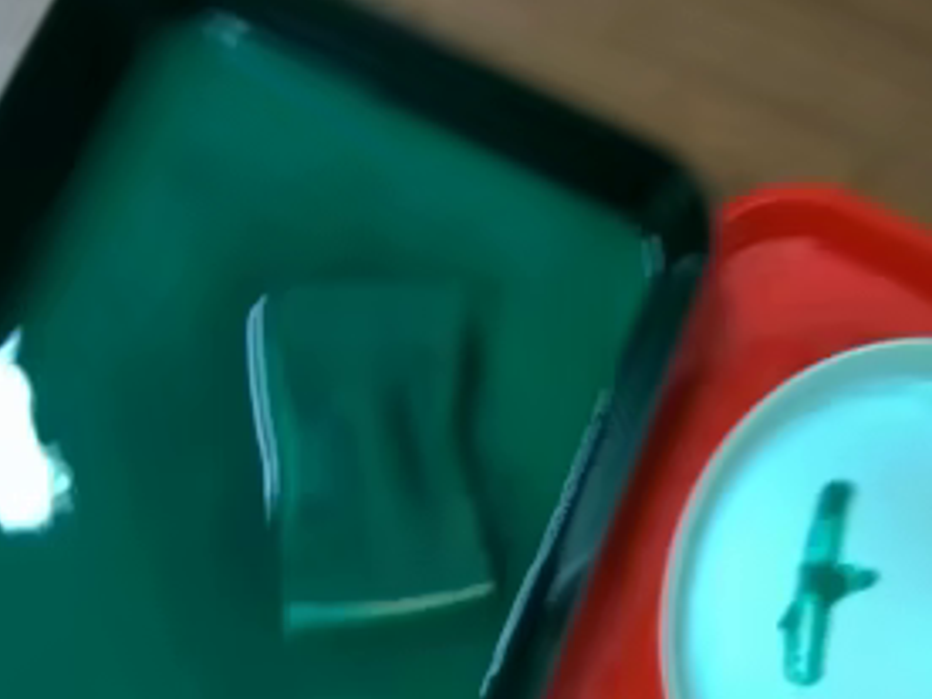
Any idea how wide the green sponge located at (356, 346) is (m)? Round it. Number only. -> 0.06
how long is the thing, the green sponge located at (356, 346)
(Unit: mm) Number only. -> 99
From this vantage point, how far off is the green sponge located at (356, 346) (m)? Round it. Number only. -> 0.32
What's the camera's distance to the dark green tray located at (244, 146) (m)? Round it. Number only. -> 0.32
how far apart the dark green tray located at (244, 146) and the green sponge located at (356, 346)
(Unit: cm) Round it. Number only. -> 7
